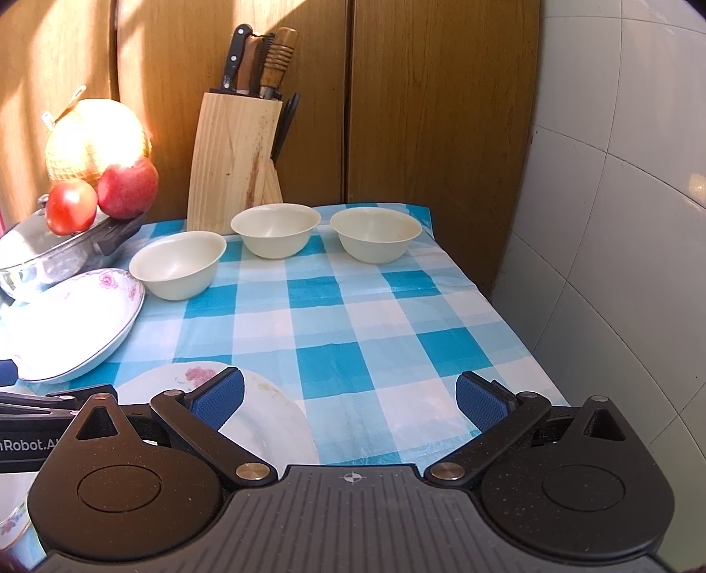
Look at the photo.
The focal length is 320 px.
How far is the wooden knife block located at (x=234, y=163) to pixel (x=213, y=559) in inches? Just the number.
Answer:
18.4
Between pixel (x=265, y=373) and the worktop located at (x=353, y=326), how far is it in inches? Just the number.
Answer:
3.8
Does pixel (x=234, y=262) fall at a range of less than 34 inches from the camera? True or false?
Answer:
true
